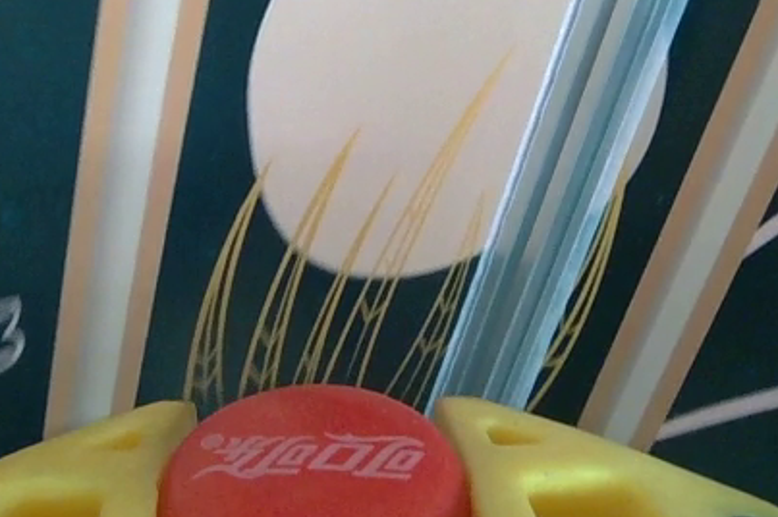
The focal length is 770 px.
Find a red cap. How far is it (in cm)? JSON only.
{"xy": [315, 490], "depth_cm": 6.8}
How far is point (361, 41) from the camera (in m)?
0.35
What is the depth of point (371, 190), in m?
0.39
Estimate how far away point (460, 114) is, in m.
0.40
